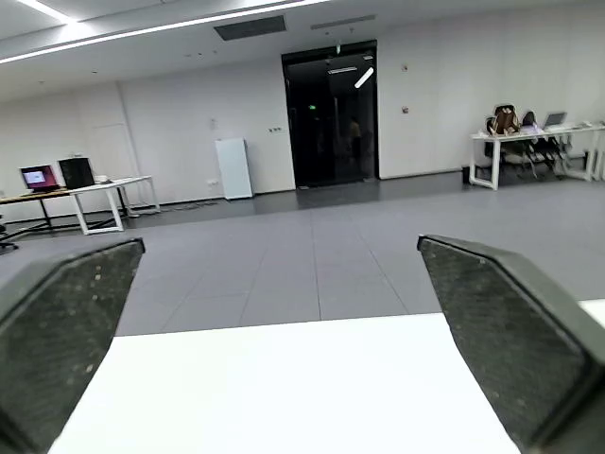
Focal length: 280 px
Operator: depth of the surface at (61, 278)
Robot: approximately 6.3 cm
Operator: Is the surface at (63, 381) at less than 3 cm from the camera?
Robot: nope
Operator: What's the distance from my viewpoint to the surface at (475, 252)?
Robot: approximately 7.1 cm
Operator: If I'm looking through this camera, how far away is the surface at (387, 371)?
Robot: approximately 38.8 cm
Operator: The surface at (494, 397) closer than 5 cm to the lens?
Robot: nope
